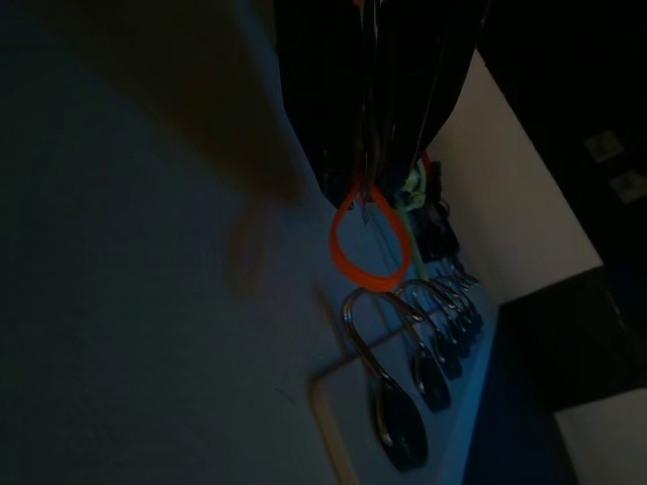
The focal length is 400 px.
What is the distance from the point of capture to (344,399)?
3.46 inches

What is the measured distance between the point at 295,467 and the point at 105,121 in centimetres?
7.1

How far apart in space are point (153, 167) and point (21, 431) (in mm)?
47

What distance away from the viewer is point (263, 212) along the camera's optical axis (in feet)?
0.33

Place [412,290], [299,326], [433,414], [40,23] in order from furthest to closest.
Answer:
1. [412,290]
2. [433,414]
3. [299,326]
4. [40,23]

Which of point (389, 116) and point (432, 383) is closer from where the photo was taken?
point (389, 116)

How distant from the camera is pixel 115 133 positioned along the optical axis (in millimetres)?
70

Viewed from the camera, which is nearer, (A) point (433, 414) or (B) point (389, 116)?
(B) point (389, 116)

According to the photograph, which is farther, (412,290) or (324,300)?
(412,290)

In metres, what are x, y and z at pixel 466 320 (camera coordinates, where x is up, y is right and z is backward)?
(-0.049, 0.102, -0.282)

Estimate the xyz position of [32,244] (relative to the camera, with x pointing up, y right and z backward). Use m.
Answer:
(0.001, -0.038, -0.052)

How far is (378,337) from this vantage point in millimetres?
123

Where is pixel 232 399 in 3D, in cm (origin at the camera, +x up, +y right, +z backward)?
(-2.5, -1.5, -6.8)

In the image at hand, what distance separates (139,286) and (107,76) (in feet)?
0.14

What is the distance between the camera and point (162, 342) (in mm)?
62

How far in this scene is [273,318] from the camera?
0.282ft

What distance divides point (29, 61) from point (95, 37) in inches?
0.71

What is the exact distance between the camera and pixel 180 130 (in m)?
0.09

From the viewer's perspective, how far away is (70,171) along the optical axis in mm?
60

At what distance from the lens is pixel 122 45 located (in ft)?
0.27

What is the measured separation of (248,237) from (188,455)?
4.6 cm

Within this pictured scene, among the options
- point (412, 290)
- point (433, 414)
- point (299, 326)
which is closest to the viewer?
point (299, 326)

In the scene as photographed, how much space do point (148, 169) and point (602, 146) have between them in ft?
3.01
